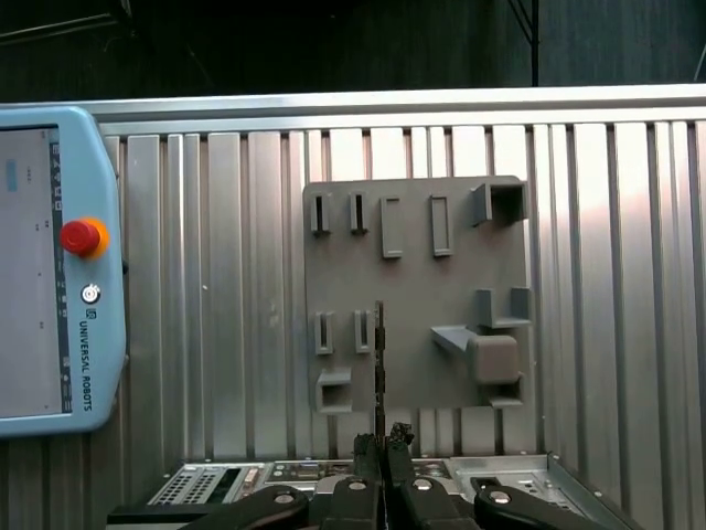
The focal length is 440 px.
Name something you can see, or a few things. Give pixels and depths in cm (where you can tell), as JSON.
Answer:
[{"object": "ram stick", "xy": [378, 354]}, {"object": "holder plate", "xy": [419, 277], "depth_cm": 41.2}, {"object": "control tablet", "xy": [44, 277], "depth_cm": 39.1}]

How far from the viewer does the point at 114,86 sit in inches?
50.31

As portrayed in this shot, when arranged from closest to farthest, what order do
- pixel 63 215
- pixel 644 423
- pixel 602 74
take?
pixel 63 215, pixel 644 423, pixel 602 74

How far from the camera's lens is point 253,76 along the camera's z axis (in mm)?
1270

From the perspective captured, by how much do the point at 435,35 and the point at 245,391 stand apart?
1223 millimetres

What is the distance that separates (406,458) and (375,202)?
305mm

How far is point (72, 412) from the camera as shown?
38.6 centimetres

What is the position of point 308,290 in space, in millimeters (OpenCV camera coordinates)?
(-41, 19, 414)

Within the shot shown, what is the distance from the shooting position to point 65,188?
0.388 meters

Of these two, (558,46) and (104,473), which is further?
(558,46)

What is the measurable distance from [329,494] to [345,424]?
31.8 cm

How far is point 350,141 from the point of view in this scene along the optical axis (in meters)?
0.424

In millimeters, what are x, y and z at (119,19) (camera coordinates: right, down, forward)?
(-587, -637, 1095)

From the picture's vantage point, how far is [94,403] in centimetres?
38.5

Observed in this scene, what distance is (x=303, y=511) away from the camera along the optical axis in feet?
0.335

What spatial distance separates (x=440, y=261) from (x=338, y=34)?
110.7cm

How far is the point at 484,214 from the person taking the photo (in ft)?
1.251
